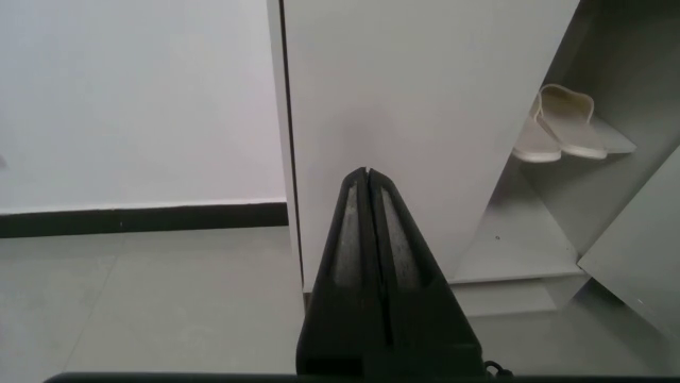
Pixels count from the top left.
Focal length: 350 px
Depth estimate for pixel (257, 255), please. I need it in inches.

It's about 28.1 inches away.

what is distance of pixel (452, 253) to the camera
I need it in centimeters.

Roughly 47.9 centimeters from the viewpoint.

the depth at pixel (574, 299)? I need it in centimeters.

It's roughly 68.0 centimeters from the lens.

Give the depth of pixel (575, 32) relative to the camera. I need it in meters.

The camera is 0.551 meters from pixel (575, 32).

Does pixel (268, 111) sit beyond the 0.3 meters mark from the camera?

Yes.

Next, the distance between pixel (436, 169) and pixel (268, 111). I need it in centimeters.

I get 33.7 centimeters.

